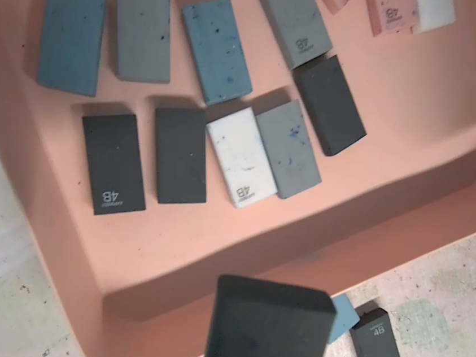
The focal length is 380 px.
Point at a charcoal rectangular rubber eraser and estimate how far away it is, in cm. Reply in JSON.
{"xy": [110, 133], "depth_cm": 18.3}
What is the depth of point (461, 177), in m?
0.25
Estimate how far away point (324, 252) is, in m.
0.23
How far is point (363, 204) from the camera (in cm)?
23.2
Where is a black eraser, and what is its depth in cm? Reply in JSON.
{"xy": [178, 123], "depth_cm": 19.1}
